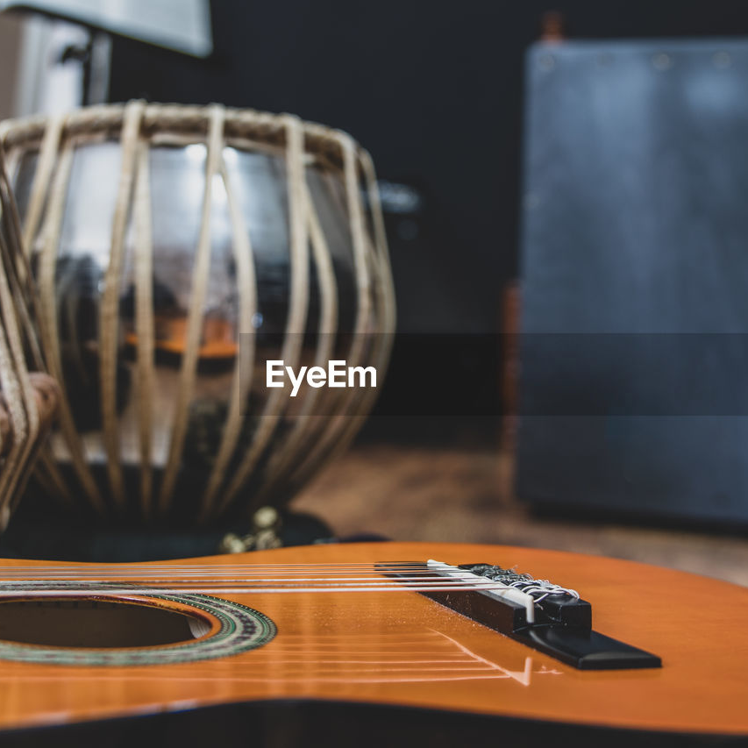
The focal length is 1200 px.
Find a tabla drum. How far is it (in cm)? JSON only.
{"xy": [197, 300], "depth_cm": 71.8}
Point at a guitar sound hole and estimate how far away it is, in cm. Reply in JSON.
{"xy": [88, 623], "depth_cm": 45.1}
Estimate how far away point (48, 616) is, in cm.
44.6
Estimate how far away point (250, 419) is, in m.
0.751
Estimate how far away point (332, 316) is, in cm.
76.7
